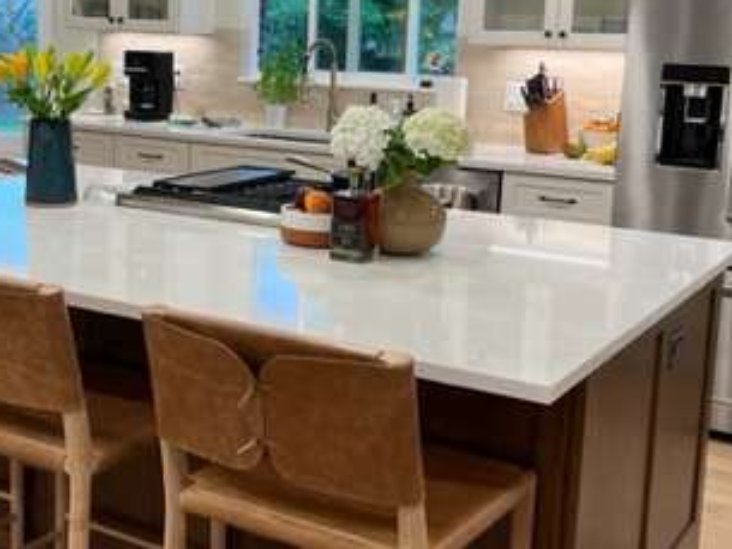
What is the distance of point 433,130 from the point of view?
2478mm

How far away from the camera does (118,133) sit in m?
5.62

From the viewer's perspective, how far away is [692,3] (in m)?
4.10

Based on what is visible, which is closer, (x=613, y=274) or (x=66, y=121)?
(x=613, y=274)

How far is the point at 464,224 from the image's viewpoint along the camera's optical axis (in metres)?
3.14

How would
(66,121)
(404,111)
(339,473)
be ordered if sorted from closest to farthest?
(339,473)
(66,121)
(404,111)

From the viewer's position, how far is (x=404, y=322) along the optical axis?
2.09 meters

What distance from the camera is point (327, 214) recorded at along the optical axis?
2679 mm

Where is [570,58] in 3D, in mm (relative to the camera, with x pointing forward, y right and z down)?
(5070, 875, -937)

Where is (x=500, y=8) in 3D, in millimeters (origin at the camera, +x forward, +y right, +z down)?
(4977, 571, -1142)

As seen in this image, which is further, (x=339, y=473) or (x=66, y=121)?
(x=66, y=121)

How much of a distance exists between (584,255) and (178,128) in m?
3.23

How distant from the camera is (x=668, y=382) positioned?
8.79 ft

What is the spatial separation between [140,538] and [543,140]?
9.46 feet

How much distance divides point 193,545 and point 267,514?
28.8 inches

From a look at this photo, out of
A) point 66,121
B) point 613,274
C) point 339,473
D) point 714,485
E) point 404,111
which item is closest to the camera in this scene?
point 339,473

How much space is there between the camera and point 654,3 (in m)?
4.15

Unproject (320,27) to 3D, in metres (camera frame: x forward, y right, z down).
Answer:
(5.85, -0.23, -1.26)

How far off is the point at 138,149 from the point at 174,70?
0.67m

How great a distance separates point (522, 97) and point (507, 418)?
3.18m

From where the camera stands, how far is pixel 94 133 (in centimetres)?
571

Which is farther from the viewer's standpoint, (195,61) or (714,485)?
(195,61)

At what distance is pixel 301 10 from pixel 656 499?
379 cm
